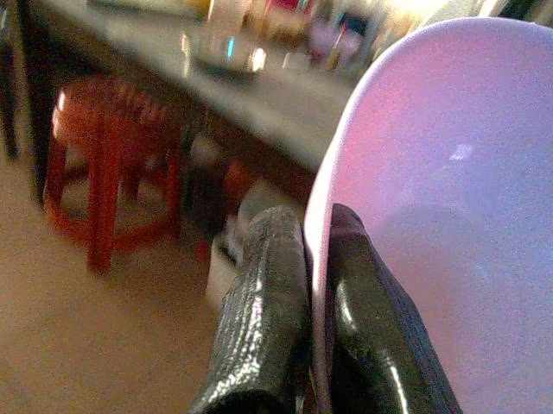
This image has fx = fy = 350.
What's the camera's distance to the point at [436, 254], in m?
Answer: 0.134 m.
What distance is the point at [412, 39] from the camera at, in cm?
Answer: 8.6 cm.
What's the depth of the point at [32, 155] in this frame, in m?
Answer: 0.943 m.
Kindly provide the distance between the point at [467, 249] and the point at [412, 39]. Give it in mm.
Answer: 89 mm.
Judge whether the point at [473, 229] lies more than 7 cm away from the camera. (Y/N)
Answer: Y.
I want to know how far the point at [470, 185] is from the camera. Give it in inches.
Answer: 5.2 in.
